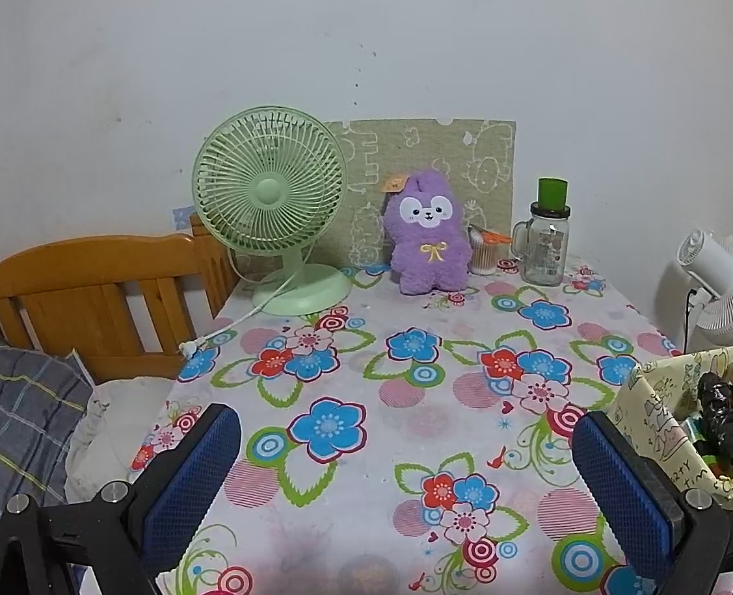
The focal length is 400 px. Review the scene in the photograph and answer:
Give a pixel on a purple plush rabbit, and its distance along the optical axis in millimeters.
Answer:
[426,243], 659 millimeters

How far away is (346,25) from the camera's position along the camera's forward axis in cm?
60.3

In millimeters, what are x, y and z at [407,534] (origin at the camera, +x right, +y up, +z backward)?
(30, -198, -291)

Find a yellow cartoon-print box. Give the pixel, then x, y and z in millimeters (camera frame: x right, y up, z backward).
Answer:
(659, 417), at (232, -99, -247)

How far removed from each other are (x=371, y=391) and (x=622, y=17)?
87.9 cm

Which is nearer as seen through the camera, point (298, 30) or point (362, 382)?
point (362, 382)

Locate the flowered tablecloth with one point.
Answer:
(400, 405)

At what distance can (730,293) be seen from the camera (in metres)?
0.618

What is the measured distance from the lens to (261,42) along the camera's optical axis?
61.2 cm

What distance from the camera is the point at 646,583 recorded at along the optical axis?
0.644 ft

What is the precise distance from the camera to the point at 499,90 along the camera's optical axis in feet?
2.151

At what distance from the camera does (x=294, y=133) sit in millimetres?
496

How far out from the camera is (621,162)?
70.3 centimetres

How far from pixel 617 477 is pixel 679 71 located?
1002 mm

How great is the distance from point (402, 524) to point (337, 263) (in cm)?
58.2

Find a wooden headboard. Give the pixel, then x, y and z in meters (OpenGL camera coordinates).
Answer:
(93, 294), at (-0.651, 0.005, -0.789)

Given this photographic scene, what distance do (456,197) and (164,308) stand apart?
667 mm

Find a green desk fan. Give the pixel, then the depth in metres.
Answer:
[276,204], 0.521 metres

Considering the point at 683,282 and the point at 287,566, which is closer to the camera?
the point at 287,566

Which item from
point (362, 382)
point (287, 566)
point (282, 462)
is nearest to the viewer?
point (287, 566)

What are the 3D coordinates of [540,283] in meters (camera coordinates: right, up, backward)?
(0.313, 0.025, -0.676)

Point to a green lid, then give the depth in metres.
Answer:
[552, 193], 0.611 metres

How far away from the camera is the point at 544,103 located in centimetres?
66.1
